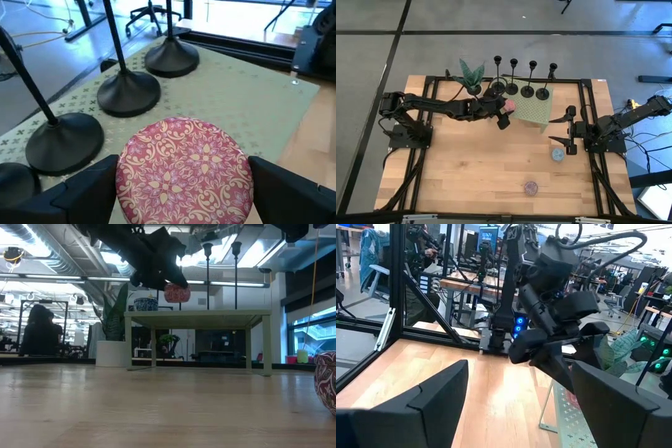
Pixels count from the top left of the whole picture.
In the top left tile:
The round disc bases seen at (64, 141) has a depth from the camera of 181 mm.
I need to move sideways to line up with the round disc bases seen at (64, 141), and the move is 89 mm to the left.
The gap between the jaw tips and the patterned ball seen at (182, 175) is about 13 mm.
